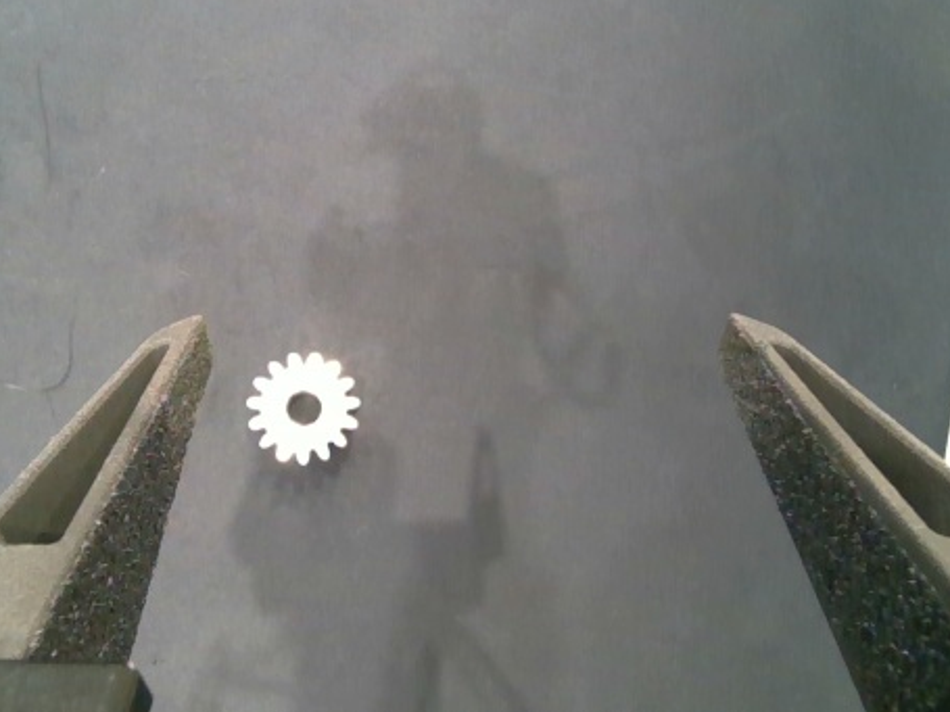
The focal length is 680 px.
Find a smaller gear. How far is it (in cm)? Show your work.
Position in the image: (301, 401)
Edges: (259, 445), (342, 374)
Apparent size = sqrt((342 - 259)^2 + (445 - 374)^2) = 109 px
True size ≈ 4.8 cm
Distance from the camera = focal length * true size / apparent size = 680 * 4.8 / 109 = 29.9 cm
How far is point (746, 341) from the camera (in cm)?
11.7
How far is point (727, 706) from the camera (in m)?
0.348
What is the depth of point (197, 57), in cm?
34.4
